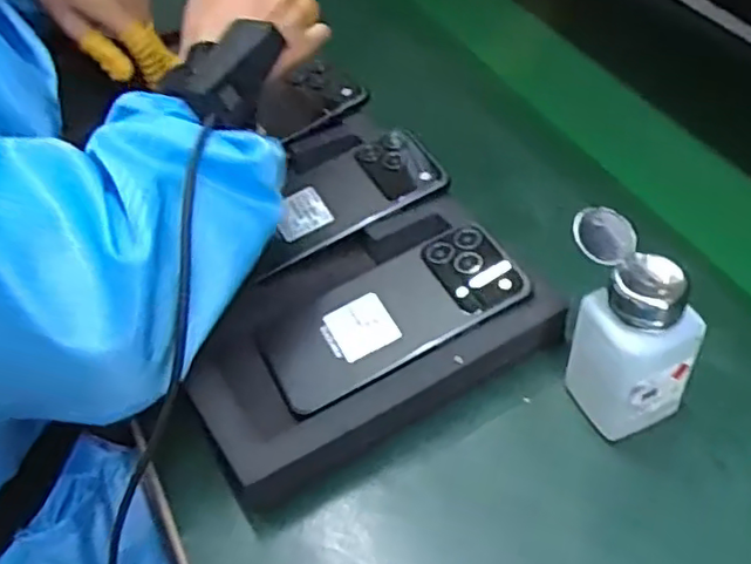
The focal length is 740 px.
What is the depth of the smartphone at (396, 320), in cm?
45.7
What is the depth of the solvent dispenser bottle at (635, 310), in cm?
40.9
